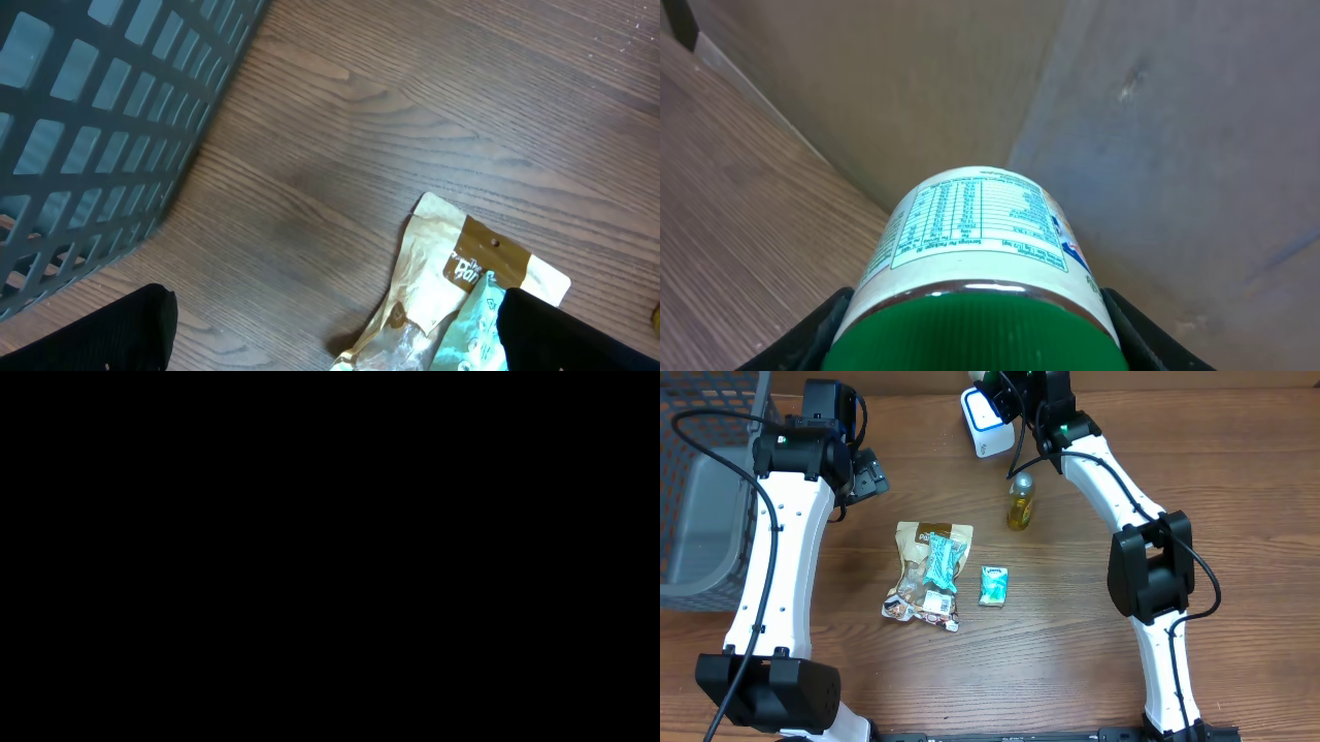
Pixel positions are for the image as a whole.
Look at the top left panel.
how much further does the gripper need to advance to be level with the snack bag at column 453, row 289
14.4 centimetres
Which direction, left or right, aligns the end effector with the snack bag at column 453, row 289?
right
